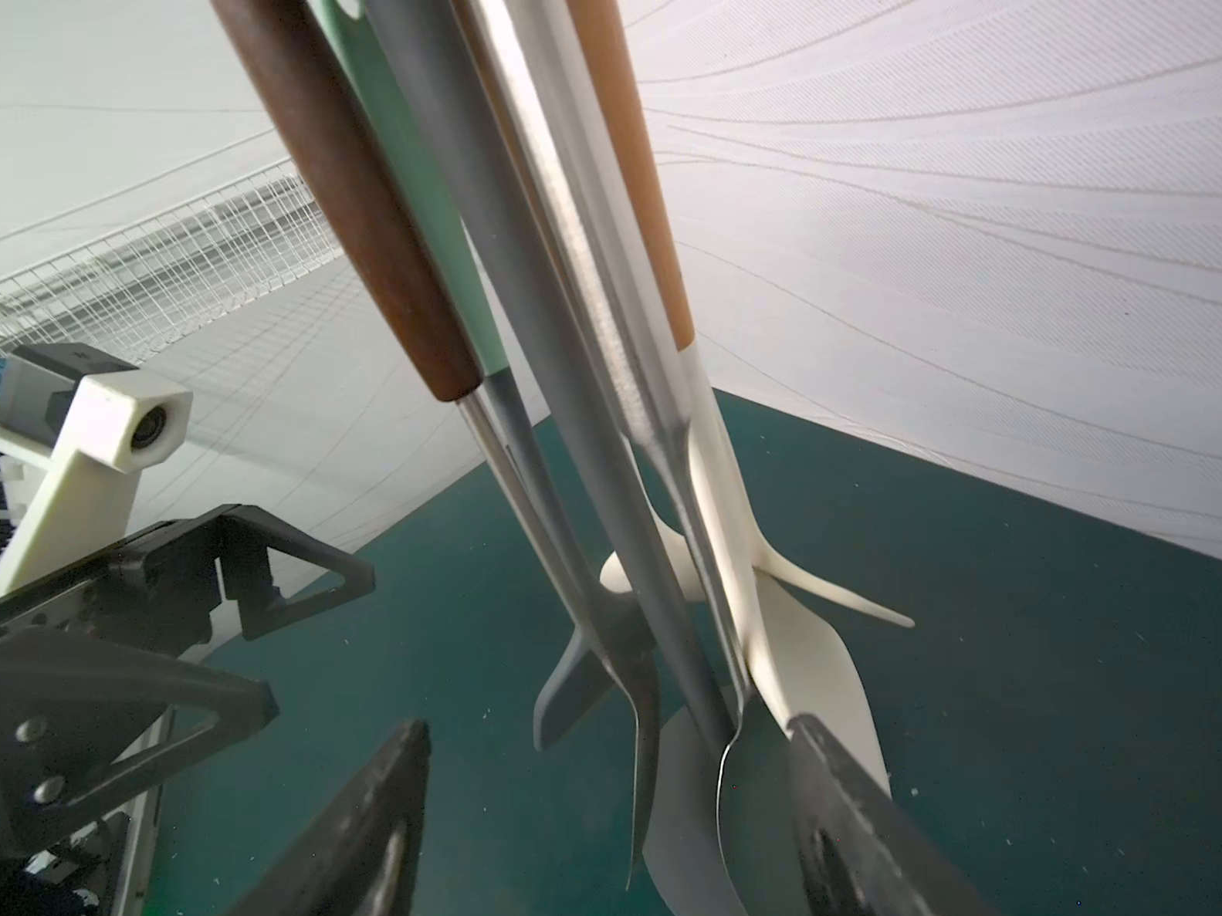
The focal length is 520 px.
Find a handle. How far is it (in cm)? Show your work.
Pixel: (393, 268)
Endpoints: (320, 207), (387, 172)
Apparent size = sqrt((387 - 320)^2 + (207 - 172)^2) = 76 px
True size: about 2.0 cm
Distance from the camera = focal length * true size / apparent size = 520 * 2.0 / 76 = 13.7 cm
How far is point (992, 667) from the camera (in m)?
0.336
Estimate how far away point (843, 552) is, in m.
0.443
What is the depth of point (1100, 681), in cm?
31.0
